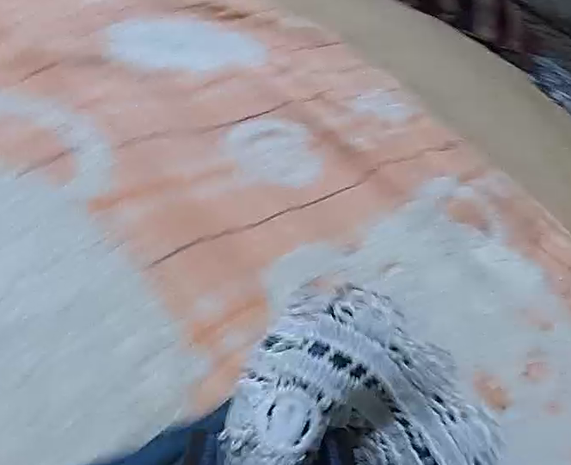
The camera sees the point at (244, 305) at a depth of 23.2 centimetres.
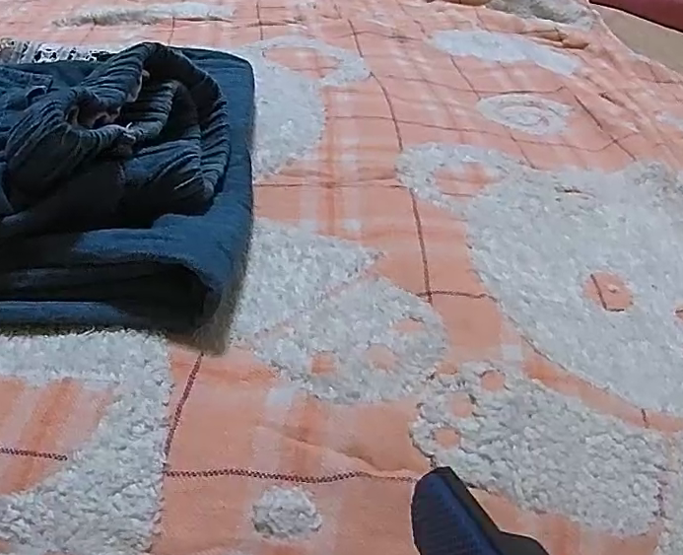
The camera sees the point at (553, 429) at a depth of 17.7 centimetres.
